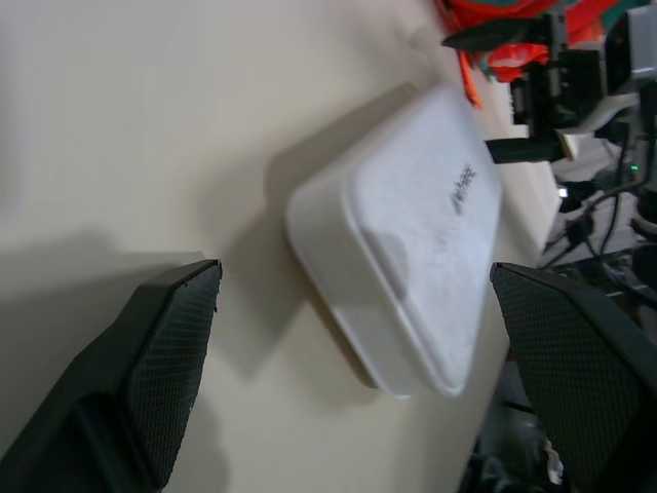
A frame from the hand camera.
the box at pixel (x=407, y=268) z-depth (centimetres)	11.9
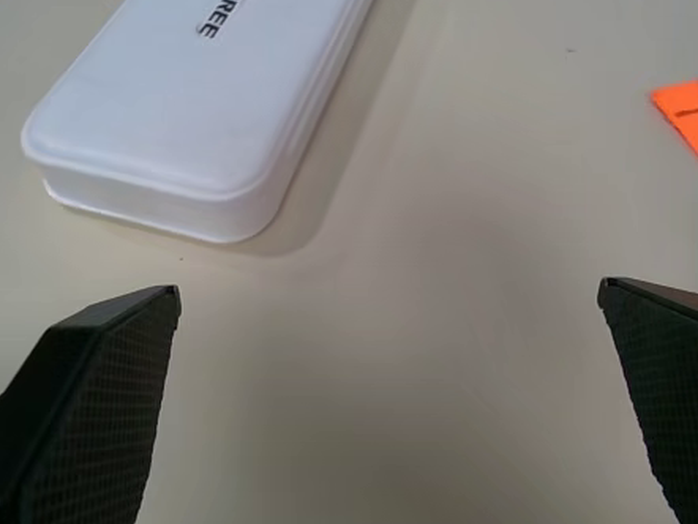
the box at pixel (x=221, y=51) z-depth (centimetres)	21.0
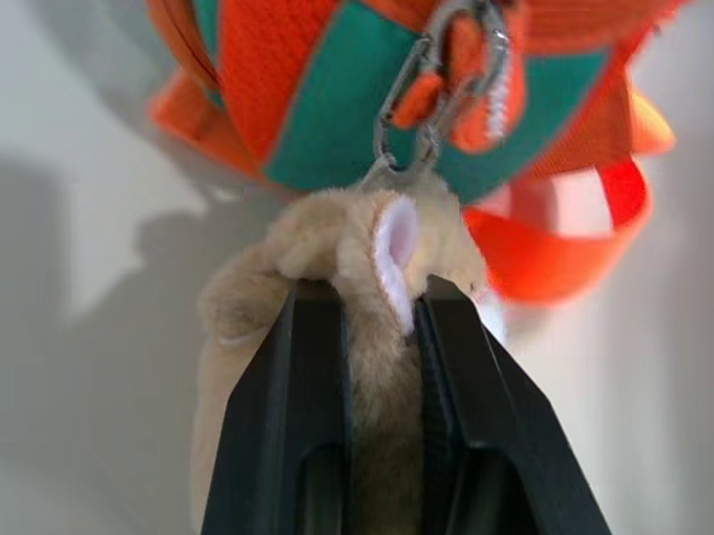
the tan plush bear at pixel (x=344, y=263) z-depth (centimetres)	7.4
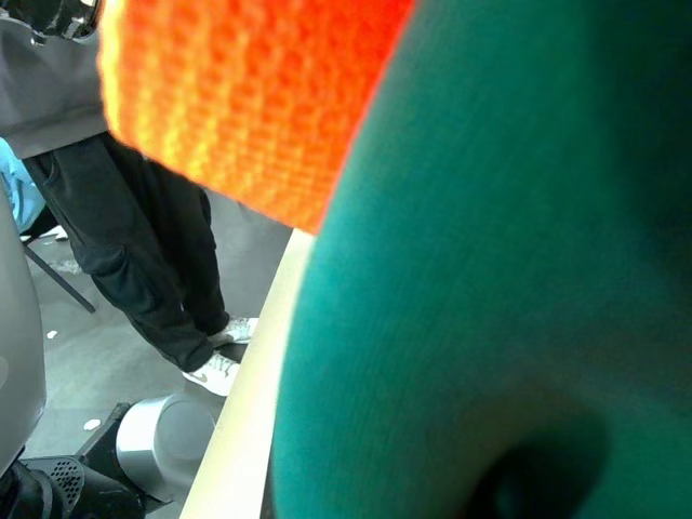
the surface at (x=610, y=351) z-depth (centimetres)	5.9
